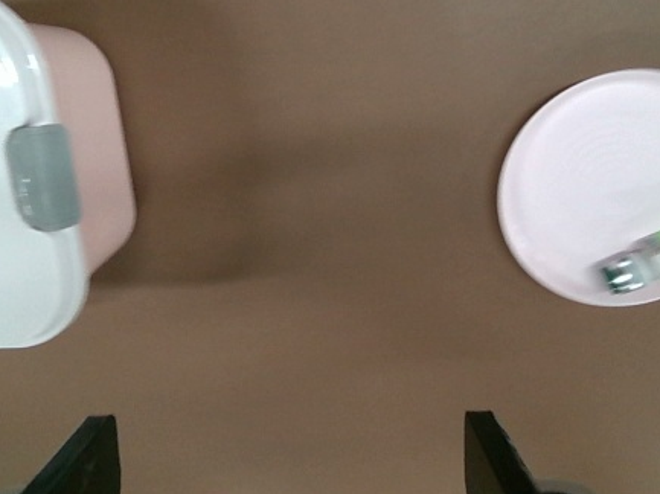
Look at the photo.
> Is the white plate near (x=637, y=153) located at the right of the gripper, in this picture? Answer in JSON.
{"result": true}
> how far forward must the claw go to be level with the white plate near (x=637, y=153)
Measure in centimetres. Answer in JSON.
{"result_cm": 29.1}
